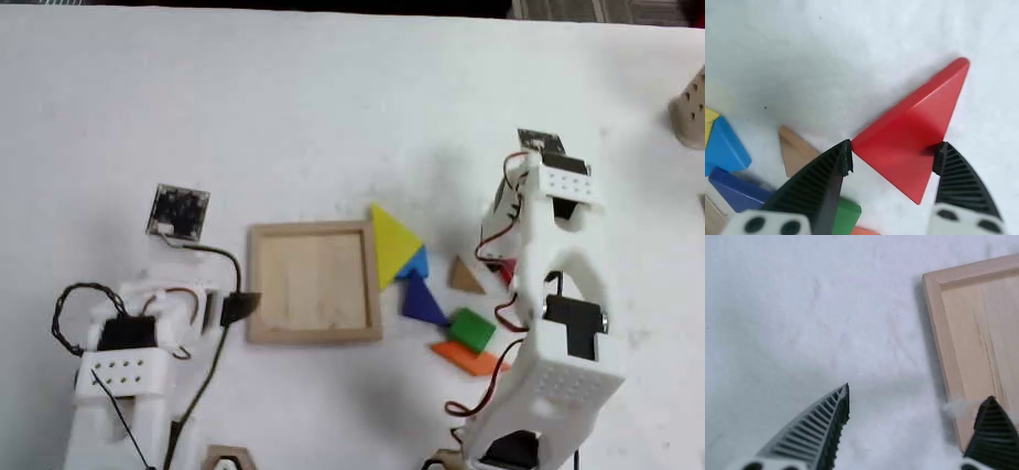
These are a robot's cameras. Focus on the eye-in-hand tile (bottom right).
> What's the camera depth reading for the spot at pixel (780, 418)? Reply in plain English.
I'd say 157 mm.
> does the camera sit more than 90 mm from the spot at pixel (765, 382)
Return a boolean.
True
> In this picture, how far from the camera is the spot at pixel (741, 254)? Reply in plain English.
Its depth is about 170 mm.
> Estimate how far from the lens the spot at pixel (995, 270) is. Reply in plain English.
I'd say 140 mm.
